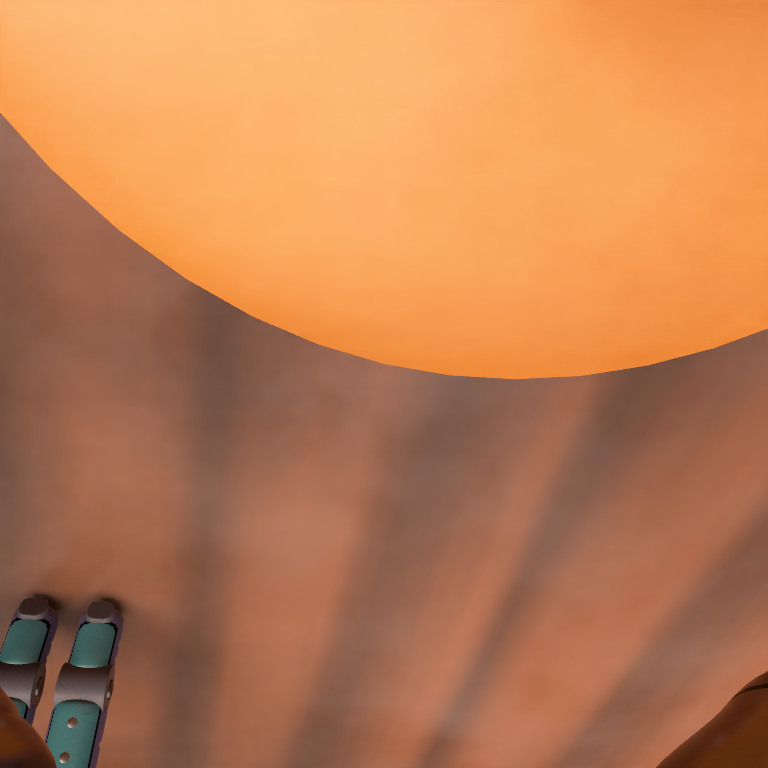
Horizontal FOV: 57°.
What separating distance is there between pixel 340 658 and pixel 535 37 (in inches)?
6.41

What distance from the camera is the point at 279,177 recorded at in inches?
3.64

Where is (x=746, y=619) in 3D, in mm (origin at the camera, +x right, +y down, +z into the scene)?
(101, 66, 197)

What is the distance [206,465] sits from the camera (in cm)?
15.0

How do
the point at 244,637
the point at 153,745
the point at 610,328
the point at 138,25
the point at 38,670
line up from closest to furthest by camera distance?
the point at 138,25
the point at 610,328
the point at 38,670
the point at 244,637
the point at 153,745

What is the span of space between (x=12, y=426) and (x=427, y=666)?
126 millimetres

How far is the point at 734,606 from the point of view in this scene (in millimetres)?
193

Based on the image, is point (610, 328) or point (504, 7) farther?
point (610, 328)

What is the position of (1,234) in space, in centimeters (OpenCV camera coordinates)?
(-6.4, -2.5, 11.8)

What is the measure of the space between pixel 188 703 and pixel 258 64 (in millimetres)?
179

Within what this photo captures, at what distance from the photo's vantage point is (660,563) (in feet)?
0.592

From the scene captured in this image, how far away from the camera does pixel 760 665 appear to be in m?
0.212

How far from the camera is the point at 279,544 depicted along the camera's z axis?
0.166 metres

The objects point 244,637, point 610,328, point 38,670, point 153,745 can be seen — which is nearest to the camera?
point 610,328

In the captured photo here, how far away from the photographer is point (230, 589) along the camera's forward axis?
6.86 inches

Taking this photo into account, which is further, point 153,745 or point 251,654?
point 153,745

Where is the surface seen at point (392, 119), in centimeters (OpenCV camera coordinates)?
(0.1, -3.3, 8.9)

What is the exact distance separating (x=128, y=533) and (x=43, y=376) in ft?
0.145

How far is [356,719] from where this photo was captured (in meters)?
0.213

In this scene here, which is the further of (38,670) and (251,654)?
(251,654)

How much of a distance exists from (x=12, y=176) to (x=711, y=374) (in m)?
0.134

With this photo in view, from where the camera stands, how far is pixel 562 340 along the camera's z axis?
0.364ft

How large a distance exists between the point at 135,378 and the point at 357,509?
2.24 inches
